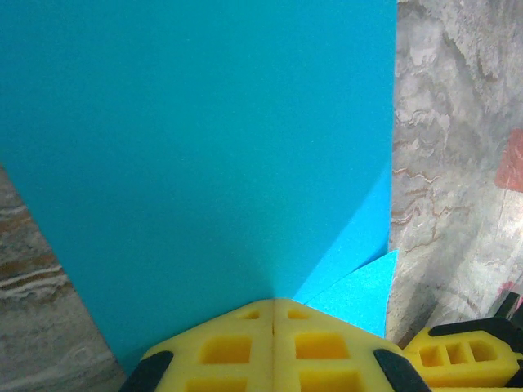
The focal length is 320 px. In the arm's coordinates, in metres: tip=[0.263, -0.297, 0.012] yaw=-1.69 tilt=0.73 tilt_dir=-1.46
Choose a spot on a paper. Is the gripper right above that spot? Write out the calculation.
Paper: at (196, 147)
Spot straight below the gripper: (268, 315)
Error right in the picture: about -0.020 m
Error up in the picture: about 0.051 m
Picture right, in the arm's axes = (cos(yaw), sin(yaw)) = (cos(-1.69), sin(-1.69)) = (-0.119, -0.993)
Picture up, in the arm's axes = (-sin(yaw), cos(yaw)) = (0.993, -0.119)
Move = error right * picture right + error up * picture up = -0.020 * (-0.119, -0.993) + 0.051 * (0.993, -0.119) = (0.053, 0.014) m
New position = tip + move = (0.263, -0.297) + (0.053, 0.014) = (0.316, -0.283) m
Distance to move = sqrt(0.053^2 + 0.014^2) = 0.055 m
Lined up (within 0.02 m)? 0.055 >= 0.02, so no
